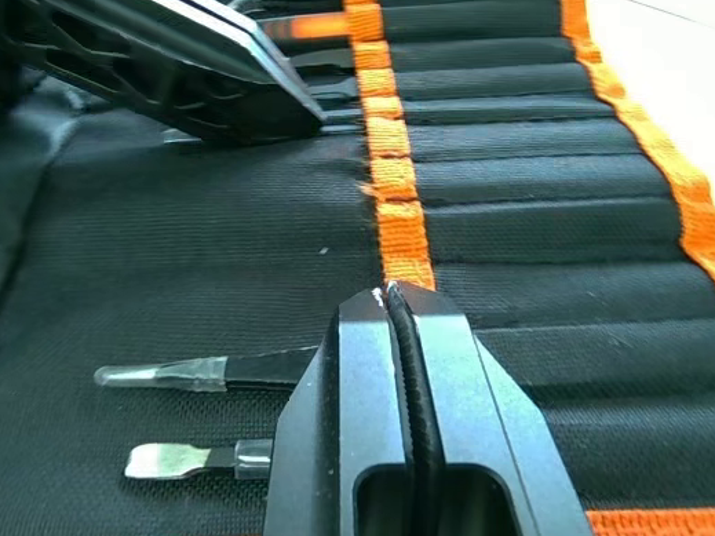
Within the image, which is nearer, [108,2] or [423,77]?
[108,2]

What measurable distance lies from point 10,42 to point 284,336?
9.6cm

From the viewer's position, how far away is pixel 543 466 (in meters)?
0.061

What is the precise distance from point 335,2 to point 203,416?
0.148 meters

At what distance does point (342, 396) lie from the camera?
0.066m

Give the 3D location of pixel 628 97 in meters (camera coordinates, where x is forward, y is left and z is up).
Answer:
(0.160, -0.079, 0.050)

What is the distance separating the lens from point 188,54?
0.413 feet

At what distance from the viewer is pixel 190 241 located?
0.126 meters

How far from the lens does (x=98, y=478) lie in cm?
9.4

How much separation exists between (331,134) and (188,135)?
0.134 ft

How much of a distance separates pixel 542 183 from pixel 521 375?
0.051 meters

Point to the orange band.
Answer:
(398,221)

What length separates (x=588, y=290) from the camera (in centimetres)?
11.6

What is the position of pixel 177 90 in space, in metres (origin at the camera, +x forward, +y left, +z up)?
(0.130, 0.044, 0.044)

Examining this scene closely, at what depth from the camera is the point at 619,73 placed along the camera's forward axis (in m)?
0.168

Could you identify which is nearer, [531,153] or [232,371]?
[232,371]

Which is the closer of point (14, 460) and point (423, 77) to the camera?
point (14, 460)

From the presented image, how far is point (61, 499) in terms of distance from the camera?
0.091 meters
